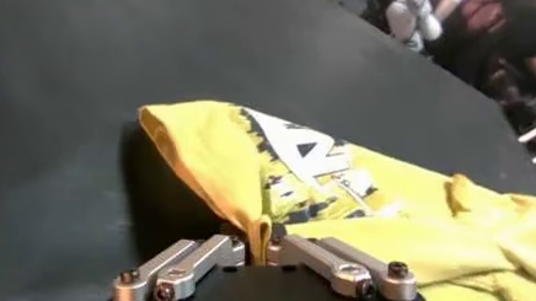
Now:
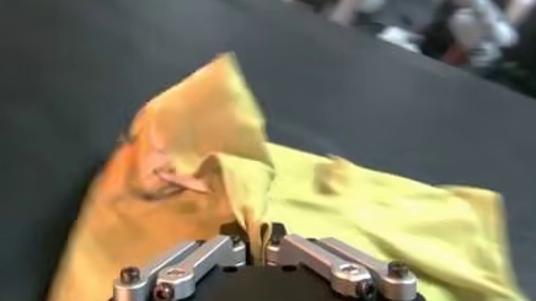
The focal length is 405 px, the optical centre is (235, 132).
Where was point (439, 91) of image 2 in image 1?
[398, 68]
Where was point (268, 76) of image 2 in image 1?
[233, 27]
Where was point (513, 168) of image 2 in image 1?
[464, 152]
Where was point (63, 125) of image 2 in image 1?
out of view
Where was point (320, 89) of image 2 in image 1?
[289, 49]
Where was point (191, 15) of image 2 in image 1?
out of view
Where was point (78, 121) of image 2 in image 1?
out of view
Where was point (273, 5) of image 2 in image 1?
out of view
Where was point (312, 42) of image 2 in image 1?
out of view
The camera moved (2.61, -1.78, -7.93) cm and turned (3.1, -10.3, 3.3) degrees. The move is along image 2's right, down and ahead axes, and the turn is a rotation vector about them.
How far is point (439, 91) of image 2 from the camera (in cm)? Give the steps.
Match in image 1: (398, 68)
Lens distortion: small
Corrected for the turn = (398, 68) rotated by (-3.1, 10.3, -3.3) degrees = (485, 73)
Parallax in x = 485 - 439 = 46 px
Pixels from centre = 485 - 235 = 250 px
Depth = (focal length * move right - pixels from centre * move ahead) / parallax = (405 * 2.61 - 250 * (-7.93)) / 46 = (1057.05 - (-1982.5)) / 46 = 3039.55 / 46 = 66.1 cm
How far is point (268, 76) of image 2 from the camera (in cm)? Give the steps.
Match in image 1: (233, 27)
Lens distortion: small
Corrected for the turn = (233, 27) rotated by (-3.1, 10.3, -3.3) degrees = (301, 47)
Parallax in x = 301 - 268 = 33 px
Pixels from centre = 301 - 235 = 66 px
Depth = (focal length * move right - pixels from centre * move ahead) / parallax = (405 * 2.61 - 66 * (-7.93)) / 33 = (1057.05 - (-523.38)) / 33 = 1580.43 / 33 = 47.9 cm
